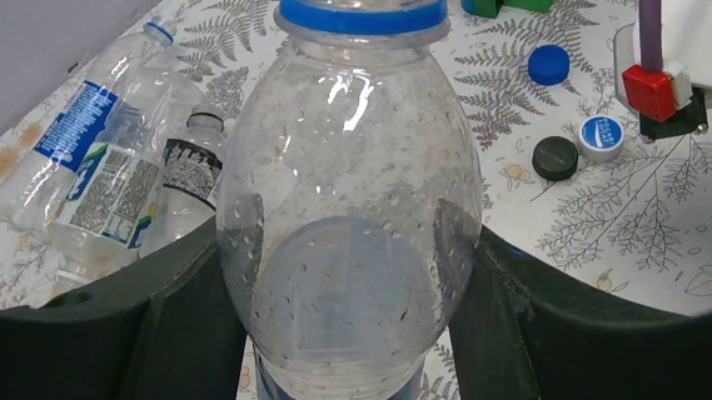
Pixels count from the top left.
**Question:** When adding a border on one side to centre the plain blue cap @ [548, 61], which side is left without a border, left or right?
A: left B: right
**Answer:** A: left

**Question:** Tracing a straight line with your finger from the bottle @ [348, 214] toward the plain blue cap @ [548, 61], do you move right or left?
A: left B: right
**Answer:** B: right

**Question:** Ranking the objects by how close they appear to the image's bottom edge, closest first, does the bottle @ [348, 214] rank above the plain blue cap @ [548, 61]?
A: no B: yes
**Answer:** B: yes

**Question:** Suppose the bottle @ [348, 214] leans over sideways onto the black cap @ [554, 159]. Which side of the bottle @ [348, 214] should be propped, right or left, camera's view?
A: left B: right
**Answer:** B: right

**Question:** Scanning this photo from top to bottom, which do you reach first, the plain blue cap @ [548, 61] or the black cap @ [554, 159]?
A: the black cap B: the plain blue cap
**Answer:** B: the plain blue cap

